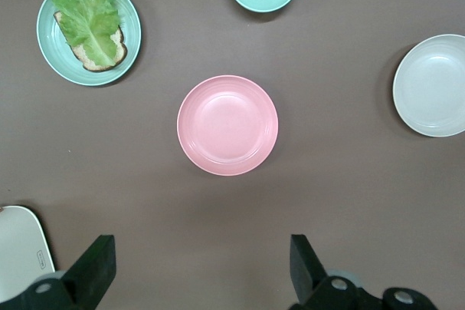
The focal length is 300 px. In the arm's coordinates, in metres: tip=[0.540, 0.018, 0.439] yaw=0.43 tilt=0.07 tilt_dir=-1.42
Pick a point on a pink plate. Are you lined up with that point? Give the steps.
Pink plate: pixel (227, 118)
Going straight down, the gripper lands at: (221, 126)
Error right in the picture ≈ 0.013 m
Error up in the picture ≈ 0.016 m
Picture right, in the arm's axes = (cos(yaw), sin(yaw)) = (cos(0.43), sin(0.43)) = (0.909, 0.417)
Picture up, in the arm's axes = (-sin(yaw), cos(yaw)) = (-0.417, 0.909)
Move = error right × picture right + error up × picture up = 0.013 × (0.909, 0.417) + 0.016 × (-0.417, 0.909) = (0.005, 0.020) m
New position = tip + move = (0.540, 0.018) + (0.005, 0.020) = (0.545, 0.038) m
Length of the move = √(0.005² + 0.020²) = 0.021 m
Lined up (within 0.02 m)? 0.021 ≥ 0.02, so no
